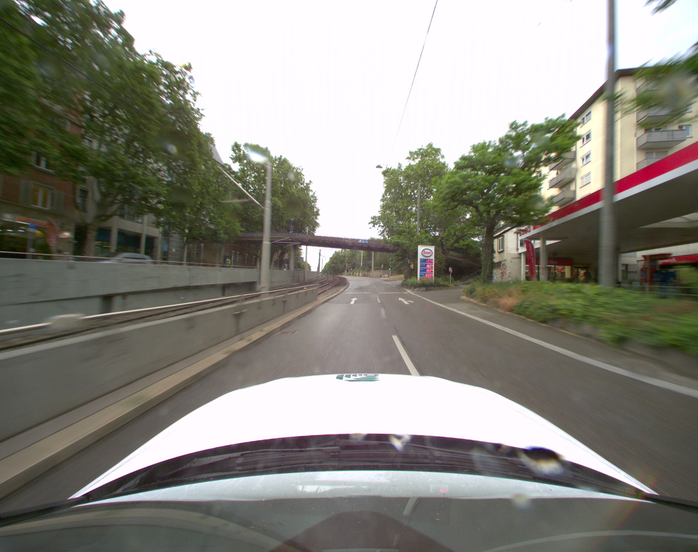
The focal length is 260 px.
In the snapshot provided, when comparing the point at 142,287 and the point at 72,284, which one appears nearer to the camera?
the point at 72,284

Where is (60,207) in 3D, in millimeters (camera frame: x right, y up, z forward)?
(-26966, 6089, 24034)

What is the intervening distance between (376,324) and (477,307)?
22.7 feet

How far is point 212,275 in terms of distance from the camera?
1923 cm

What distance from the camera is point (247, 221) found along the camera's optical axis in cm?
4707

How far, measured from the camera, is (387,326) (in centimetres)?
794

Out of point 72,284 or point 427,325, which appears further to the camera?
point 72,284

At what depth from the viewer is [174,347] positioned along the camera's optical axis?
13.7 ft

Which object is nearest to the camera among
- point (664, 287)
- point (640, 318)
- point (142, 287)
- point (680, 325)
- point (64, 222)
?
point (680, 325)

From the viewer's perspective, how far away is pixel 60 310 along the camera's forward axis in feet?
32.4

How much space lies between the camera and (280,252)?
213ft

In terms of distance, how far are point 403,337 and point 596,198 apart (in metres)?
14.4

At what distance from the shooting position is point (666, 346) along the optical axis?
4.58 meters

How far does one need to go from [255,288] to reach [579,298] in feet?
83.2

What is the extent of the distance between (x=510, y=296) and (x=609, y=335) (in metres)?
6.73

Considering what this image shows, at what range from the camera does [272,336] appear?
265 inches

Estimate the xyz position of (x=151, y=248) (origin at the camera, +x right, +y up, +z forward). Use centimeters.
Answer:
(-2713, 342, 3502)

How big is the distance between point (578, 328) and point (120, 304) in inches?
701

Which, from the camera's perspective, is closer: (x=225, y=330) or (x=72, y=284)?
(x=225, y=330)

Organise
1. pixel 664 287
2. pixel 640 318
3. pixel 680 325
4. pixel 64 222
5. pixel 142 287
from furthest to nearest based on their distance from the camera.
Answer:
pixel 64 222, pixel 142 287, pixel 664 287, pixel 640 318, pixel 680 325

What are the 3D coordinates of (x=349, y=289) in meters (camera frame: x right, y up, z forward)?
(-0.48, -1.69, 29.08)

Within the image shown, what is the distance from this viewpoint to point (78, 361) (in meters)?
2.76

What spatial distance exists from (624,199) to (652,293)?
30.7ft
